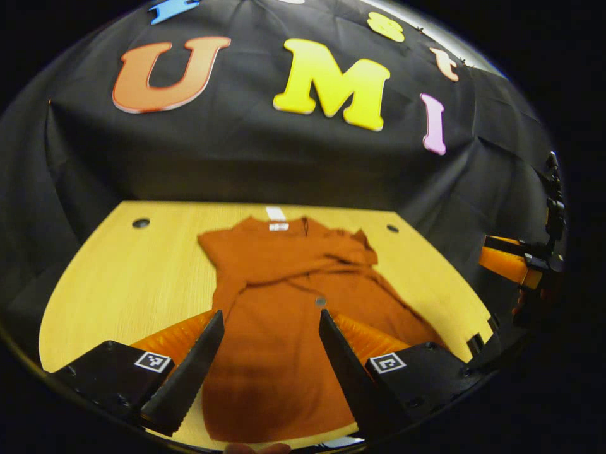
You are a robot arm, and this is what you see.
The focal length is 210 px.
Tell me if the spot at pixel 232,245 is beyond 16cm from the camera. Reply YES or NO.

YES

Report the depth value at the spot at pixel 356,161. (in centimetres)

It's 57.1cm away.

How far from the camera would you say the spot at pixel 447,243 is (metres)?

I'd estimate 0.832m.

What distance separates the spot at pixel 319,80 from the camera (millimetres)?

It's 393mm away.

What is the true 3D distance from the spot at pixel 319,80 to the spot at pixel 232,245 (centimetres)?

It comes to 51.5cm.

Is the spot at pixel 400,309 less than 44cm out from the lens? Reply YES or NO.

YES

